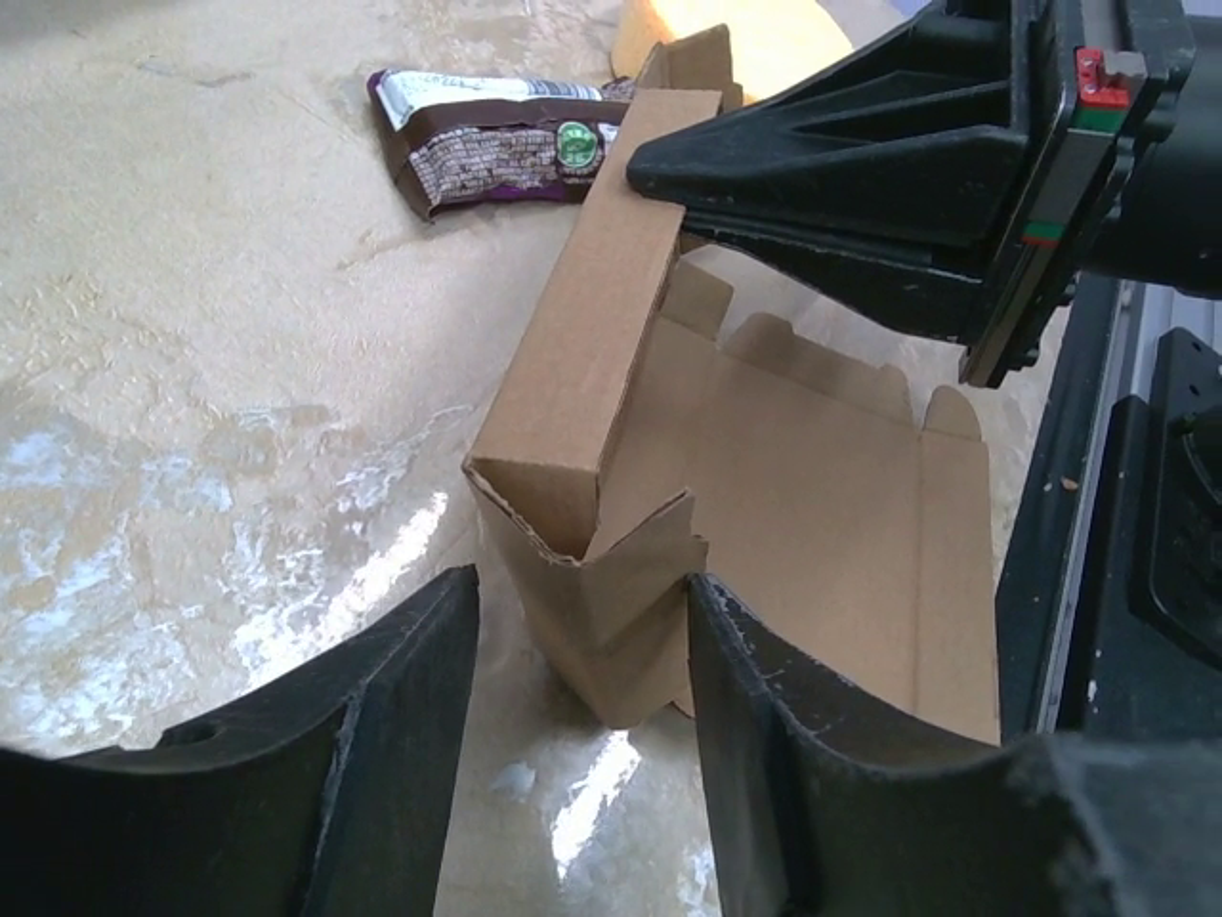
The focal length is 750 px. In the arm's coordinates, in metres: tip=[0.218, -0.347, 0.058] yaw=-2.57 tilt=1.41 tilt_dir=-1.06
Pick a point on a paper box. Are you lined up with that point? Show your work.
Paper box: at (802, 516)
Where the gripper would land if lowered straight down: (582, 587)
Gap right in the image ~ 0.089 m
Gap up in the image ~ 0.056 m
Image right, in the arm's axes = (cos(yaw), sin(yaw)) = (cos(-2.57), sin(-2.57)) = (-0.841, -0.541)
Image up, in the arm's axes = (-sin(yaw), cos(yaw)) = (0.541, -0.841)
Move = gap right * image right + gap up * image up = 0.089 * (-0.841, -0.541) + 0.056 * (0.541, -0.841) = (-0.045, -0.095) m
Goal = tip + move = (0.218, -0.347) + (-0.045, -0.095) = (0.173, -0.442) m
Distance to move = sqrt((-0.045)**2 + (-0.095)**2) = 0.105 m
Lined up (within 0.02 m)? 0.105 >= 0.02, so no
